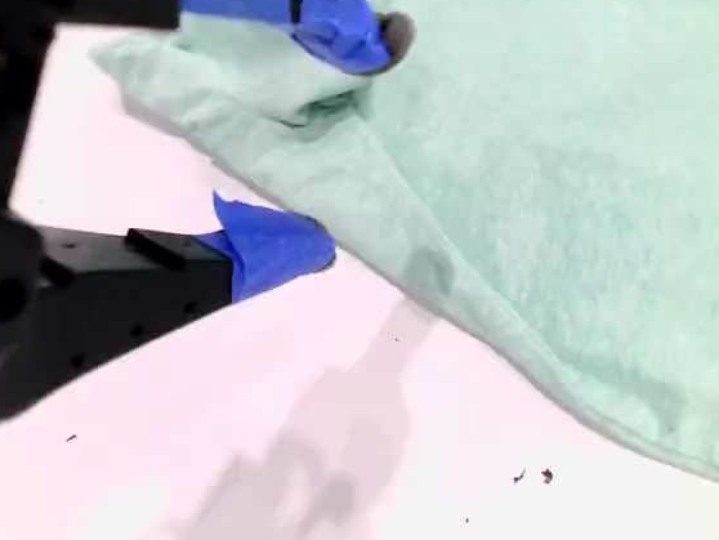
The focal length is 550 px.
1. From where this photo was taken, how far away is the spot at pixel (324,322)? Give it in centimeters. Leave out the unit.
21.0
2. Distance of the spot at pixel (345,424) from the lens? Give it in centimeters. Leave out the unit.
19.4
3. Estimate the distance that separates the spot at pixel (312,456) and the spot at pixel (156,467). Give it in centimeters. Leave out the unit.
6.5
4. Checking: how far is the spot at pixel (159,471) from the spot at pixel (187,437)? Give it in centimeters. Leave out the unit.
1.7
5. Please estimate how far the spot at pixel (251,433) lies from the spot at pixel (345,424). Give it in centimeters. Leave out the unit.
3.7
